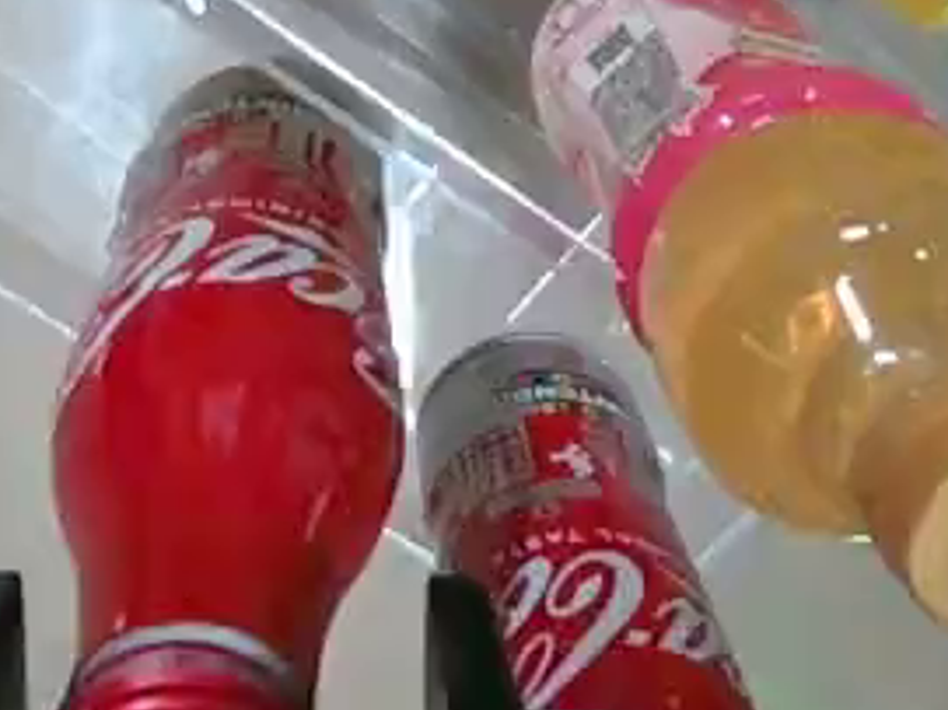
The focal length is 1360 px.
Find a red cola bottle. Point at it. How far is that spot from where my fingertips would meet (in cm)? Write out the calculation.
Where the fingertips would meet: pixel (228, 638), depth ≈ 15.6 cm
Red cola bottle: pixel (229, 438), depth ≈ 16.9 cm
Forward = object depth - fingertip depth = 16.9 - 15.6 = 1.3 cm
Right of the fingertips ≈ -0.1 cm
Down from the fingertips ≈ -2.1 cm
Straight-line distance = sqrt(forward^2 + right^2 + down^2) = sqrt(1.3^2 + (-0.1)^2 + (-2.1)^2) = 2.5 cm
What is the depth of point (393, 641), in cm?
53.5
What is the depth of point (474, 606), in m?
0.136
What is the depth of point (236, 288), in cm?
19.1
